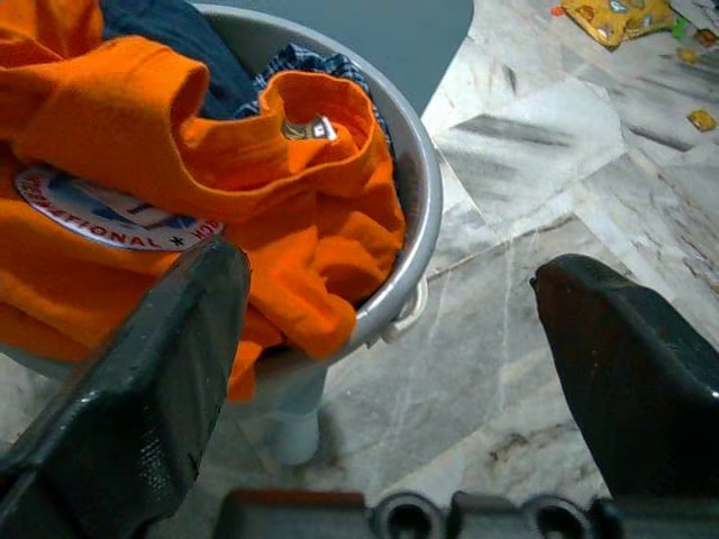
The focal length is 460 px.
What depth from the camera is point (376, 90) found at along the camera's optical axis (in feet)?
1.17

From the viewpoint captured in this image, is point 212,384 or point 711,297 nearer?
point 212,384

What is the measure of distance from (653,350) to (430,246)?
22.6 cm

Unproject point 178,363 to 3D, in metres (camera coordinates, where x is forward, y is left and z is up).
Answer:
(0.065, 0.026, -0.014)

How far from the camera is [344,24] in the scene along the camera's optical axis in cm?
40.1

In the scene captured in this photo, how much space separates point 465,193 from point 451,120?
0.23 metres

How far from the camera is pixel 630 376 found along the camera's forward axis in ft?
0.23

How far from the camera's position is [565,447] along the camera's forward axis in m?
0.82

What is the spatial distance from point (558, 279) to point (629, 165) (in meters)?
1.35

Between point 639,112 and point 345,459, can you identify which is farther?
point 639,112

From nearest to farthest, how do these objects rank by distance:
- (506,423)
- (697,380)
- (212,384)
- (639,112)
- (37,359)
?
(697,380) → (212,384) → (37,359) → (506,423) → (639,112)

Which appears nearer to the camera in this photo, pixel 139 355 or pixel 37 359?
pixel 139 355

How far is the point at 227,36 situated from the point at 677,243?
116.7cm

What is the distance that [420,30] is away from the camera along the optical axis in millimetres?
396

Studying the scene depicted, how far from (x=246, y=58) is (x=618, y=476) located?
0.40 m

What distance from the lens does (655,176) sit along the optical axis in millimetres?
1213

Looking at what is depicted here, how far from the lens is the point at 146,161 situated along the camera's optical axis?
16.9 cm

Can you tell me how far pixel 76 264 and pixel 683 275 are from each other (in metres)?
1.25

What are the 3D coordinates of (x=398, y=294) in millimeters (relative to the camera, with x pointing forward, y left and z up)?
(266, -23, -17)

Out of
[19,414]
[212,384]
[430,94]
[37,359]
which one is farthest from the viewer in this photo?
[19,414]

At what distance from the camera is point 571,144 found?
47.86 inches

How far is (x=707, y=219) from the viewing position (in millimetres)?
1170

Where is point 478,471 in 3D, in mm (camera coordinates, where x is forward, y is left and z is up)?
(775, -205, -350)
